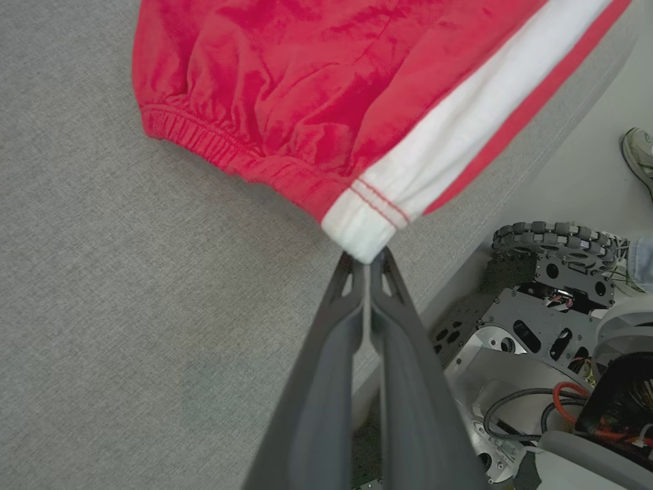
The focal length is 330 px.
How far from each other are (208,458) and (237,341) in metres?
0.075

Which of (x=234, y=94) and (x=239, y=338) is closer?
(x=234, y=94)

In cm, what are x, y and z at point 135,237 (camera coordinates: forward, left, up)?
(21.7, 12.0, 0.5)

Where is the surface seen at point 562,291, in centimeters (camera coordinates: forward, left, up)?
(49.4, -37.6, -7.5)

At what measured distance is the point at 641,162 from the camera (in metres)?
0.689

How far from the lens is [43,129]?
0.702 feet

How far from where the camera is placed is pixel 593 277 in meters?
0.501

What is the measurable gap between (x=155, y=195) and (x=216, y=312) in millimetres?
85

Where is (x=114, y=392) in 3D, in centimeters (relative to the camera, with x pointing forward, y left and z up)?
(20.7, 12.6, -8.8)

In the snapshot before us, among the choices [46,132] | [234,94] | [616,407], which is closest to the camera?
[234,94]

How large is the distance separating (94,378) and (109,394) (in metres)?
0.013

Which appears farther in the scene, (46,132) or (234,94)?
(46,132)

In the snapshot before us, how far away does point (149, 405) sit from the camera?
0.212 meters

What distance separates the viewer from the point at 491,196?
296 millimetres

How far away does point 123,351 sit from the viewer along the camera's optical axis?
210mm

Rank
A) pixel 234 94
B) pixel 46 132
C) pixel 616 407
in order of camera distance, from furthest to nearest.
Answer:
pixel 616 407
pixel 46 132
pixel 234 94

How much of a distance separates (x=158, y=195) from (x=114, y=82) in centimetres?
8.4

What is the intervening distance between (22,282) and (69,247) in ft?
0.103

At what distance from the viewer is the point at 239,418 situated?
226mm

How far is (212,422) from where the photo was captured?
22.1cm

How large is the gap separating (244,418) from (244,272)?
3.81 inches

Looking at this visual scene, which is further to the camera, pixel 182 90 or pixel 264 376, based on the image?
pixel 264 376

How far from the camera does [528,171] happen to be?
12.13 inches
